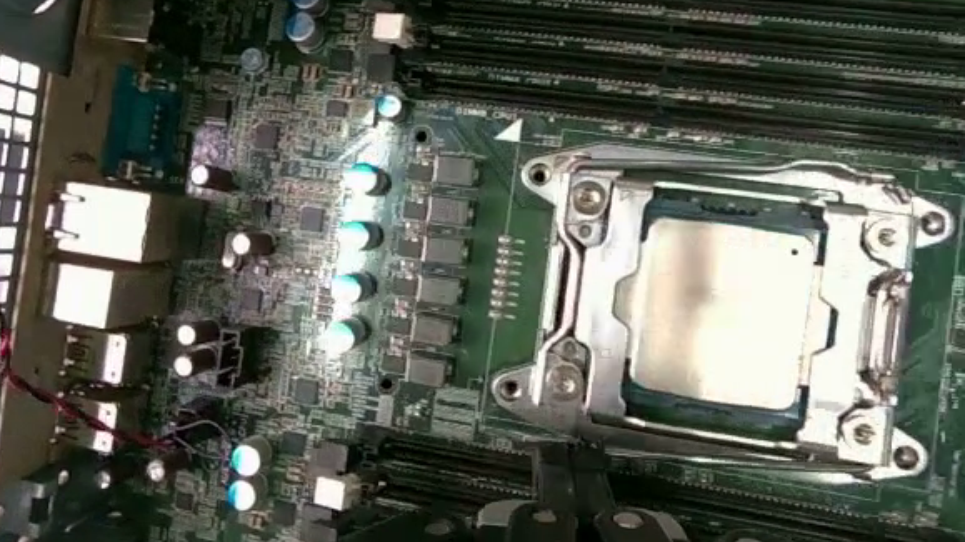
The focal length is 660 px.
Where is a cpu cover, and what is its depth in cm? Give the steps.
Location: (589, 255)
Opposite edges: (547, 281), (904, 327)
Apparent span = sqrt((904 - 547)^2 + (327 - 281)^2) = 360 px
Physical span: about 8.2 cm
Distance = focal length * physical span / apparent span = 660 * 8.2 / 360 = 15.0 cm
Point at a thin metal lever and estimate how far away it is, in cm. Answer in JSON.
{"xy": [689, 164], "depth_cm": 16.2}
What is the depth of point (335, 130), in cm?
17.9
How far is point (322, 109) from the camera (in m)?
0.180
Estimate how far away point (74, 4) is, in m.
0.157
